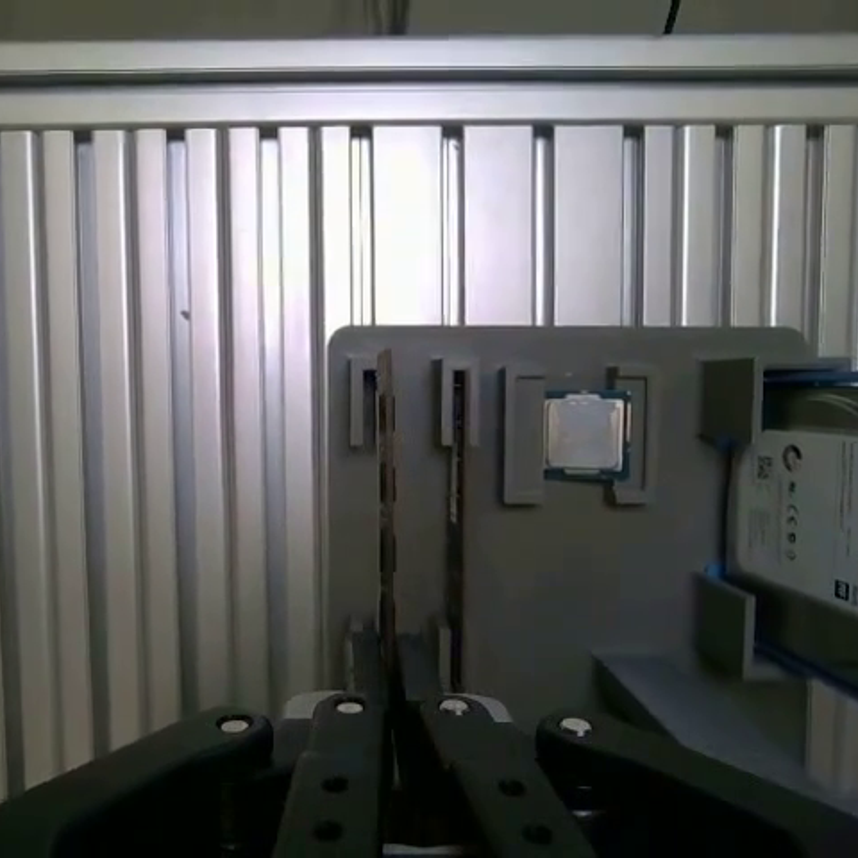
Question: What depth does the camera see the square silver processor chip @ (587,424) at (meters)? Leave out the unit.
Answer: 0.293

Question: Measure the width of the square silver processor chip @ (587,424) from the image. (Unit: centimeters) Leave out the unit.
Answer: 3.2

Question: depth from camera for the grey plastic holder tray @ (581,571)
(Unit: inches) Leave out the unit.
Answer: 12.0

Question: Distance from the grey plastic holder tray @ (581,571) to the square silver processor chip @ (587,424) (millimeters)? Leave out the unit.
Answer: 65

